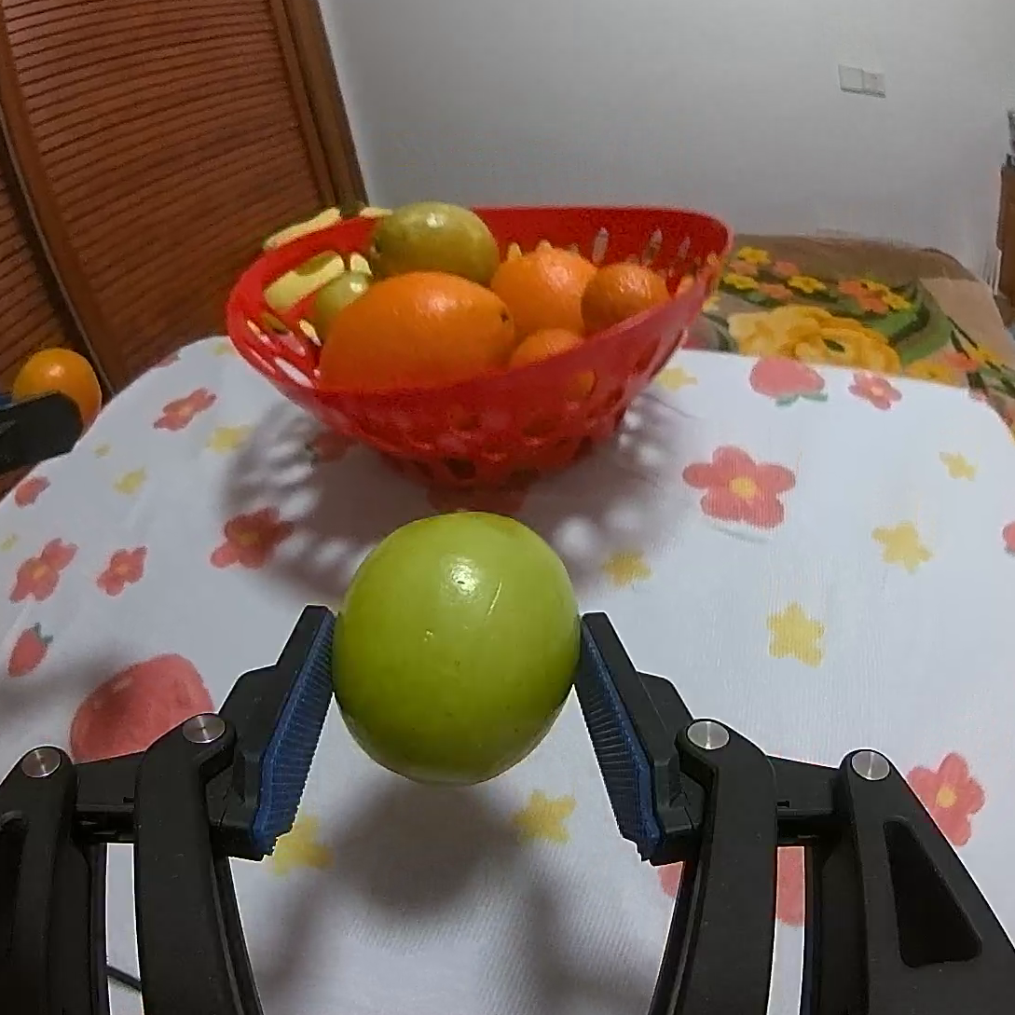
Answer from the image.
If something is placed just left of the orange at pixel (57,381) in the picture, is it on the side of the orange at pixel (57,381) that faces the green apple? -> no
For an arm entering from the left edge of the camera's view, which of the green apple or the orange at pixel (57,381) is first in line? -> the orange
